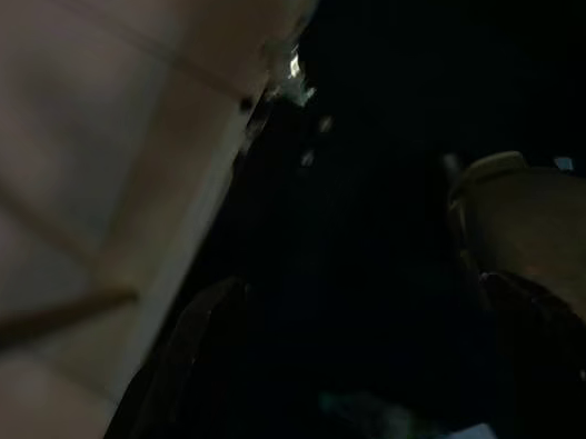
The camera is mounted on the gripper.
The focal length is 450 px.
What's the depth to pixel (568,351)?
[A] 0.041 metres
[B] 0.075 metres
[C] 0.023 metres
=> B
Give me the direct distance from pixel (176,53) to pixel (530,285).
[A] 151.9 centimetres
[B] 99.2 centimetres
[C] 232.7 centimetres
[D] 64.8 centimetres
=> D
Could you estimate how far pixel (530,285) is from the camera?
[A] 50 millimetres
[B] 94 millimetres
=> B
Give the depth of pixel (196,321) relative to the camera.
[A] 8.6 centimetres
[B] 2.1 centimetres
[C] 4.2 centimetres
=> A
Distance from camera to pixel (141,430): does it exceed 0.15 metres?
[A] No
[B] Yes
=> A
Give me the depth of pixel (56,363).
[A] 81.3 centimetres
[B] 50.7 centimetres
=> A
